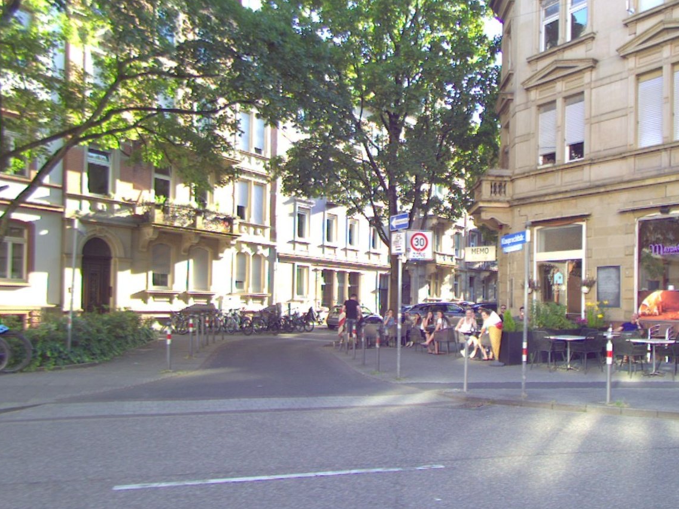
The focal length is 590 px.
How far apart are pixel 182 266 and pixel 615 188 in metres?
20.2

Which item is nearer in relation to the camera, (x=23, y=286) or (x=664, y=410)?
(x=664, y=410)

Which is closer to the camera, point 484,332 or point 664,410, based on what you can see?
point 664,410

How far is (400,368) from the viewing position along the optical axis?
510 inches

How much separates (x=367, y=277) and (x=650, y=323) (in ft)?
87.6

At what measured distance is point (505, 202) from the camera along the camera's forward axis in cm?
1975

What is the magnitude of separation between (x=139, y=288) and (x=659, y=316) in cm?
2140

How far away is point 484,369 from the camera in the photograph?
12520 millimetres

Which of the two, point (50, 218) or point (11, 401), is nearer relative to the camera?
point (11, 401)

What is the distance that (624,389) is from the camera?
32.1 feet

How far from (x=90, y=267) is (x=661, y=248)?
21897 millimetres

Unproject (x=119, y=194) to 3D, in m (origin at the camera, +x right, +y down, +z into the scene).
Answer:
(-9.43, -2.45, 26.67)

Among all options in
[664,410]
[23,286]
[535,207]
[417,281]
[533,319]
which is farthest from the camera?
[417,281]

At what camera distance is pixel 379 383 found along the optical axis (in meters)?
11.0

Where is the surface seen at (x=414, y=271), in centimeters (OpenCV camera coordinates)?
(591, 133, 4590)

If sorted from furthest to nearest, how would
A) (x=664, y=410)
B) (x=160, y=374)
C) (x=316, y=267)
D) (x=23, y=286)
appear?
(x=316, y=267), (x=23, y=286), (x=160, y=374), (x=664, y=410)

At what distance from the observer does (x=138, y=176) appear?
27565 millimetres

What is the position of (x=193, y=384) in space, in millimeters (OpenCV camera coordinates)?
(-2517, 2179, 10373)

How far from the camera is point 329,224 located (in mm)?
38629

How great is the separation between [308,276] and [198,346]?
19.2 metres

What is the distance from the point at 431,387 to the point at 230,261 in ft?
72.9

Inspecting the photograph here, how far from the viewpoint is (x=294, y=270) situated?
35159mm

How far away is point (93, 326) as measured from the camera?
14168 mm
